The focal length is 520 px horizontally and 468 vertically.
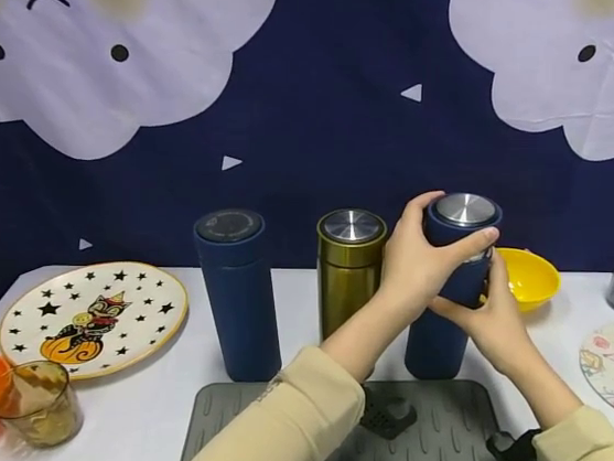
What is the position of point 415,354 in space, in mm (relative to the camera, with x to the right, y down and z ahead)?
(122, 153, 563)

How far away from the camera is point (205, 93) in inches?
22.95

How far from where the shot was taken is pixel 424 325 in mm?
552

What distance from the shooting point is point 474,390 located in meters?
0.545

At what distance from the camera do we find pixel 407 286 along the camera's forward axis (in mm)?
395

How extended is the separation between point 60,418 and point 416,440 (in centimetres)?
35.2

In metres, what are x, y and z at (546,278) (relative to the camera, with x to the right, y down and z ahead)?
(0.299, 0.066, 0.629)

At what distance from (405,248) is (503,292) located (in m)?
0.118

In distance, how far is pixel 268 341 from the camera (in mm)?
565

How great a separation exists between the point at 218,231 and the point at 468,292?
9.29 inches

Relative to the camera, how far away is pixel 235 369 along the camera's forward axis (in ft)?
1.884

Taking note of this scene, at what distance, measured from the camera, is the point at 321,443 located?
0.348 m

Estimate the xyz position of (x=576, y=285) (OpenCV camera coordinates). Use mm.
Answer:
(374, 84, 698)

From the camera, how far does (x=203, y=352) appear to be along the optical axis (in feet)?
1.989

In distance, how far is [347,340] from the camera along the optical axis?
372 millimetres

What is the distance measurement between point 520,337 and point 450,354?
0.427 feet

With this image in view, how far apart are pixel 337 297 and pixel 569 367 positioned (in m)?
0.303
